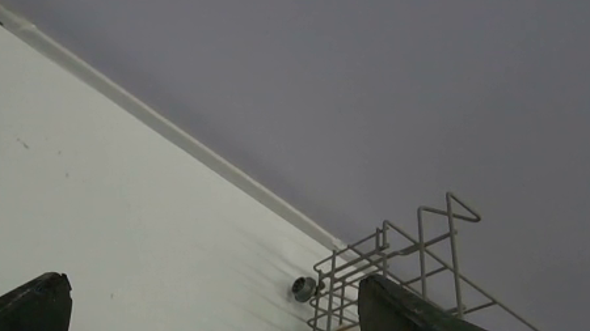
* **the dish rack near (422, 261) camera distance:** 52 centimetres
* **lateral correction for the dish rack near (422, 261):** 20 centimetres to the right
